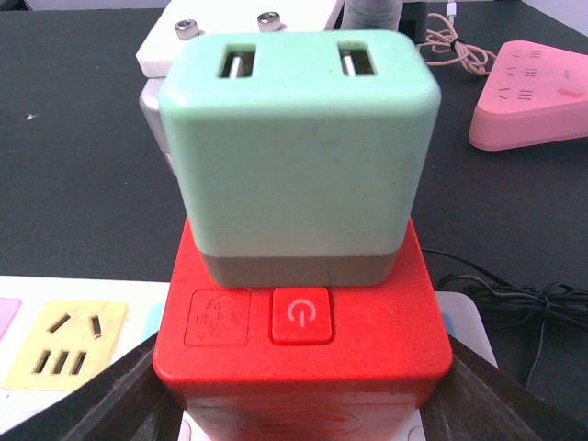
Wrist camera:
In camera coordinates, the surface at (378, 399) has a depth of 2.9 in.
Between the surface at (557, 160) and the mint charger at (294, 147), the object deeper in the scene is the surface at (557, 160).
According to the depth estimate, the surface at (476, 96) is 12.7 in from the camera.
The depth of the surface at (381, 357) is 2.7 in.
